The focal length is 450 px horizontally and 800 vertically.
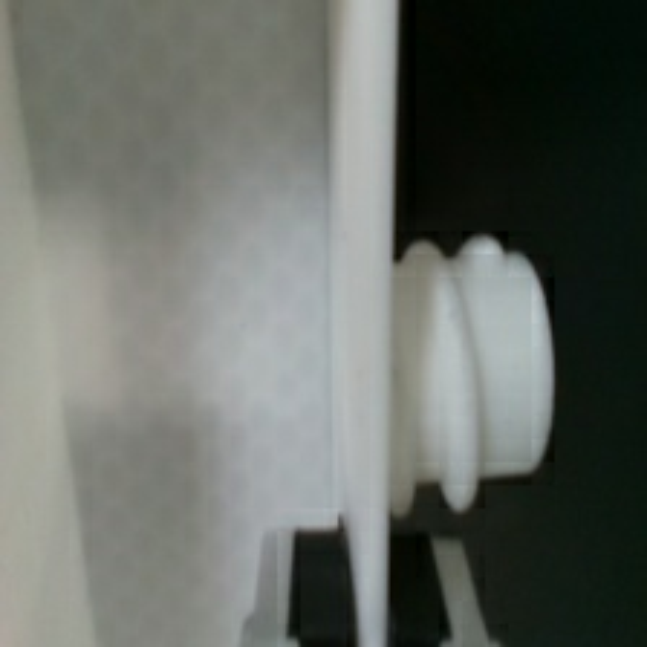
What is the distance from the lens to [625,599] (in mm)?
157

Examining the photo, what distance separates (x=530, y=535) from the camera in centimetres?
14.9

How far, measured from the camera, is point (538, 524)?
5.86 inches

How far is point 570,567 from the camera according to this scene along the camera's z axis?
0.153m

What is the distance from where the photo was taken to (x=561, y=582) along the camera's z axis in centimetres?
15.4

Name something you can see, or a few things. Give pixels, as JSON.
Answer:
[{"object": "white ribbed round knob", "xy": [483, 391]}]

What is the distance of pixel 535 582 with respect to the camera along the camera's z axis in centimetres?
15.3
